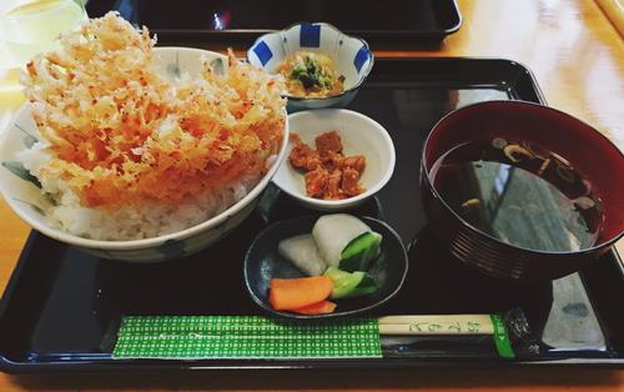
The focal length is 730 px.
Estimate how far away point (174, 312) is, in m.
0.430
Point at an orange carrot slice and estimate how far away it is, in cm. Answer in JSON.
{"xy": [298, 291], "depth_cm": 42.4}
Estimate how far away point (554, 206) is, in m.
0.465
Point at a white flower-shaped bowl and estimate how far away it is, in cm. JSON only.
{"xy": [325, 44], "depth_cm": 59.1}
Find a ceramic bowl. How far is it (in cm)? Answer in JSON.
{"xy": [283, 269], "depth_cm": 44.8}
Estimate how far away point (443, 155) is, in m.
0.477
